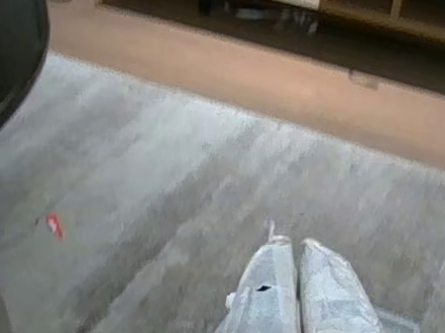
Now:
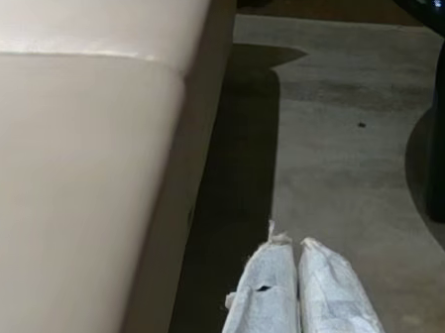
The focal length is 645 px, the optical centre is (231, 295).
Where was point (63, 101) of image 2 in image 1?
out of view
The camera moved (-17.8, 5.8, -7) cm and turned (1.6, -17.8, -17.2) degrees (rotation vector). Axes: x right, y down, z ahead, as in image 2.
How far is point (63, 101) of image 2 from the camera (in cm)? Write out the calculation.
Match in image 1: out of view, so can't triangulate
Estimated depth ≈ 63.6 cm
